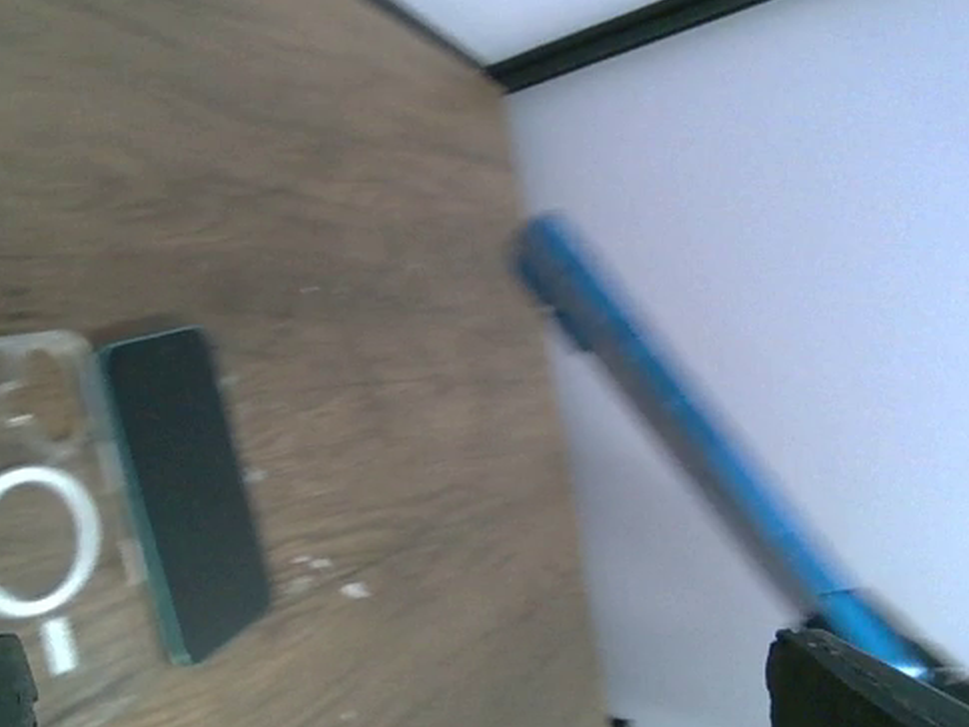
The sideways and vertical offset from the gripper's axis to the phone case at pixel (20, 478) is 14.0 centimetres to the left and 8.1 centimetres down.
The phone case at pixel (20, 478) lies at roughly 29.3 centimetres from the camera.
